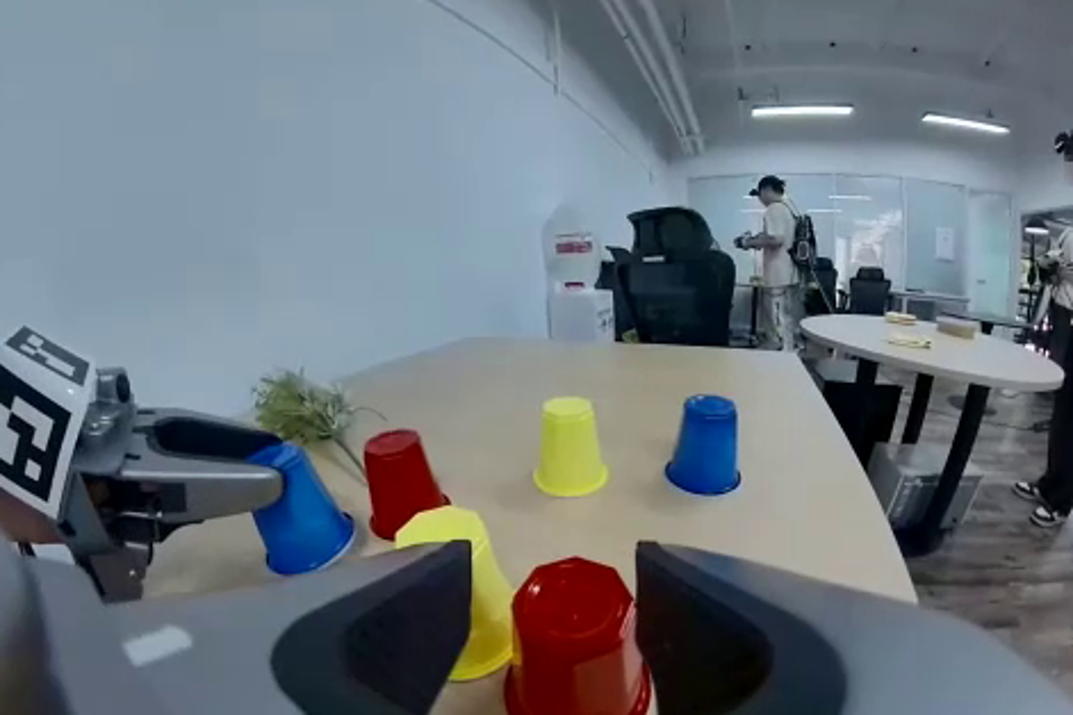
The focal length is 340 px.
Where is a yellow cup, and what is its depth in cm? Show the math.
Location: (568, 467)
Opposite edges: (541, 446), (598, 446)
Size in the image = 598 − 541 = 57 px
Actual size ≈ 5.2 cm
Distance from the camera = focal length × actual size / size in the image = 340 × 5.2 / 57 = 31.0 cm
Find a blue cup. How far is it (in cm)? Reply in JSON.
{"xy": [705, 456], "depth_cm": 28.2}
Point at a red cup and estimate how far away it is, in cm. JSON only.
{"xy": [397, 467], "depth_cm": 25.1}
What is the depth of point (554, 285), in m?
1.885
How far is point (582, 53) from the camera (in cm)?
206.7
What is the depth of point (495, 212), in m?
1.437
